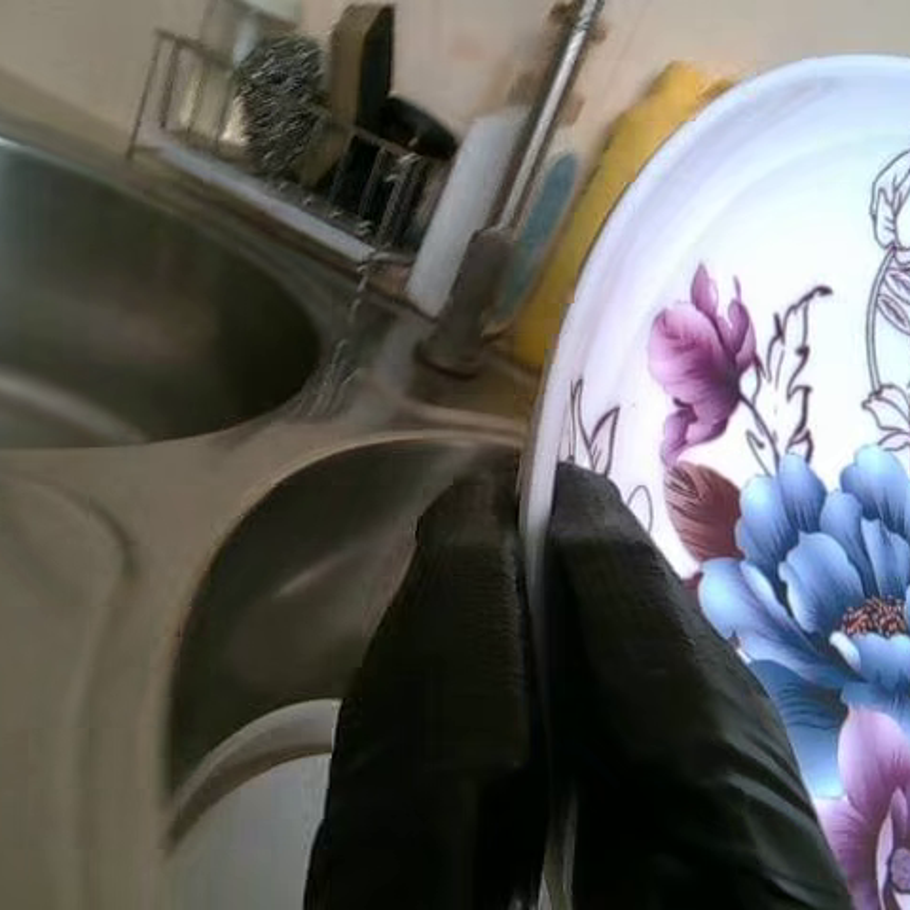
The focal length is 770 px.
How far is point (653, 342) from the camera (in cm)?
12.2
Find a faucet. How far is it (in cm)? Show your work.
Pixel: (455, 345)
Edge pixels: (444, 369), (590, 40)
Apparent span = √((590 − 444)² + (369 − 40)²) = 360 px
Real span ≈ 17.2 cm
Depth = focal length × real span ÷ apparent span = 770 × 17.2 ÷ 360 = 36.8 cm
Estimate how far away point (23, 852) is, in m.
0.11
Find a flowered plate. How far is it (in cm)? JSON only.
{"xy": [804, 368], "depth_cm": 13.8}
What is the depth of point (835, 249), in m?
0.14
